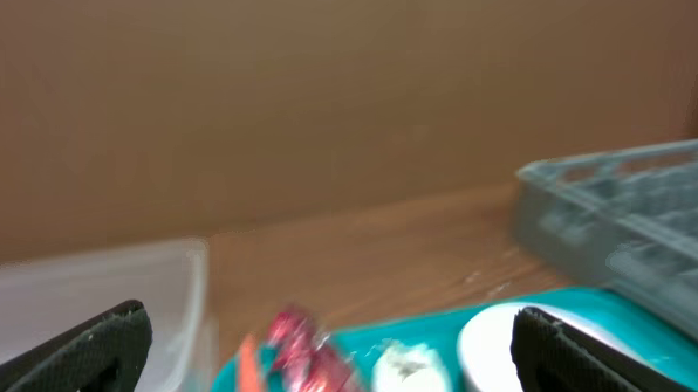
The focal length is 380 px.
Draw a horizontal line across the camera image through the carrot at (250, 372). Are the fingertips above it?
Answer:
yes
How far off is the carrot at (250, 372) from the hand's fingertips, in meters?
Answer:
0.264 meters
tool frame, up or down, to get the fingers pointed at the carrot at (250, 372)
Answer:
down
